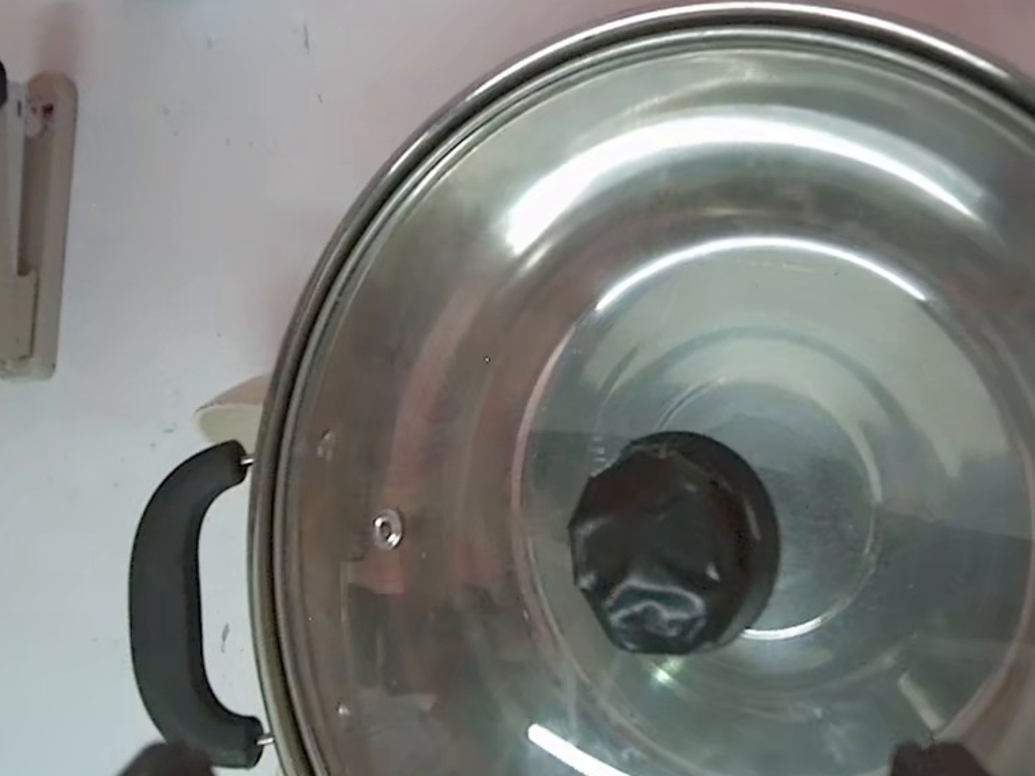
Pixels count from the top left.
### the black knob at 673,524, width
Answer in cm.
about 4.4 centimetres

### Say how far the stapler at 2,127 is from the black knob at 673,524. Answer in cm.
about 43.7 centimetres

